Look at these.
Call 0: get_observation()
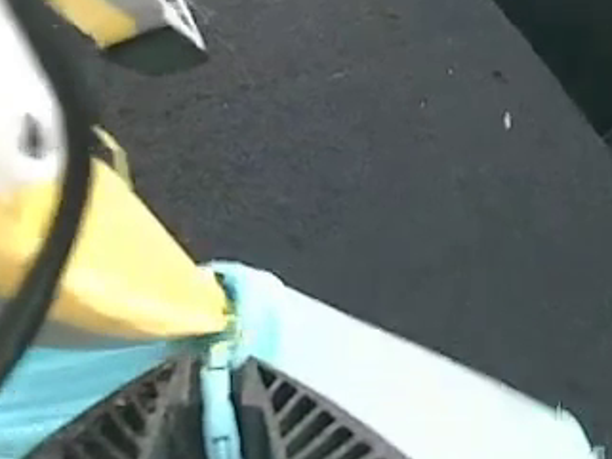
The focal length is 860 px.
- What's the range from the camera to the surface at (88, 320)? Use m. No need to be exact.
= 0.12
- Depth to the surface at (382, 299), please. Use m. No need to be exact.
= 0.39
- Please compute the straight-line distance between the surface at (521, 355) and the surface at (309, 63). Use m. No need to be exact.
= 0.18
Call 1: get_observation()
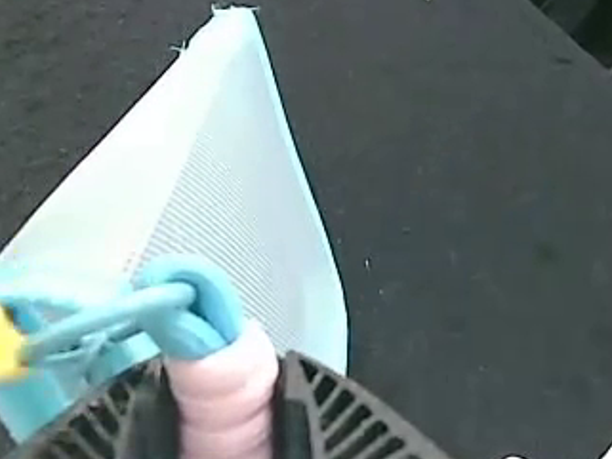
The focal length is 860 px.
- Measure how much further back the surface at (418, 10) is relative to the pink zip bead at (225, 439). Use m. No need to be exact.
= 0.31
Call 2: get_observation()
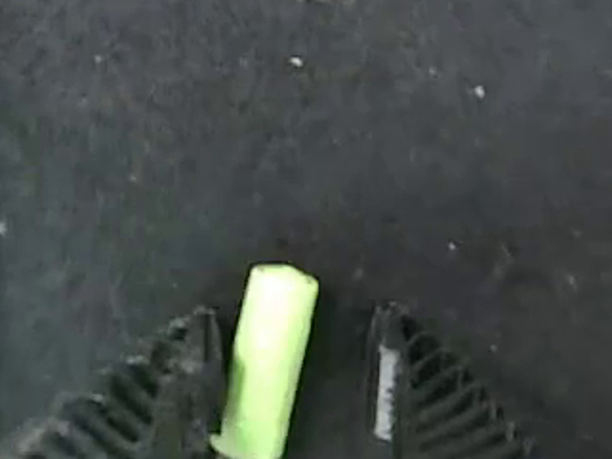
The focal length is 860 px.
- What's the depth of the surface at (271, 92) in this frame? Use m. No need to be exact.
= 0.13
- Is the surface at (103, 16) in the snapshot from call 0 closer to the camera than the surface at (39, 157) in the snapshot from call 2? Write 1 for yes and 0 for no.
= 0
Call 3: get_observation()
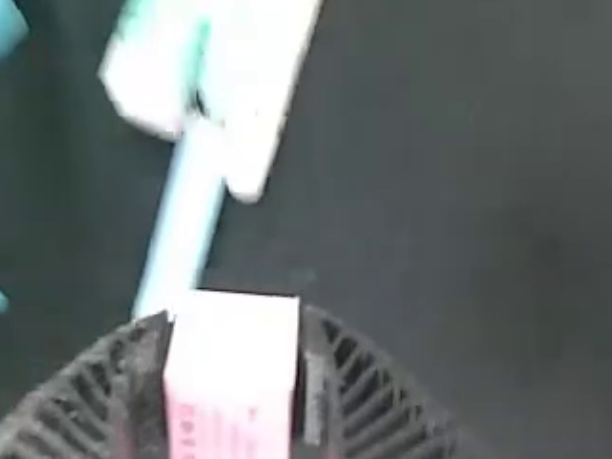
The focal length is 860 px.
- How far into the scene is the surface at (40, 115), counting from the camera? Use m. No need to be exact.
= 0.26
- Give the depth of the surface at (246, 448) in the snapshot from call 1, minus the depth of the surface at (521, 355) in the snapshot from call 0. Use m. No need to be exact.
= -0.28
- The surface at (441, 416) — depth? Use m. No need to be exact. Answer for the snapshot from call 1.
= 0.34
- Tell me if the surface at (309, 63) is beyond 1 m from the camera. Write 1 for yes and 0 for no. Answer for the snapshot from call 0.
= 0
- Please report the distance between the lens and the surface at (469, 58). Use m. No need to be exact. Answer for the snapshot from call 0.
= 0.49
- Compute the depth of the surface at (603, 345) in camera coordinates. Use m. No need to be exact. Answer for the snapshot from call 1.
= 0.37
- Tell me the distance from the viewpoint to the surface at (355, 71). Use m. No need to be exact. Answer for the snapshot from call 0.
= 0.46
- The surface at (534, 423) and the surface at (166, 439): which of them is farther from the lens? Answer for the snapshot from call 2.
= surface at (534, 423)
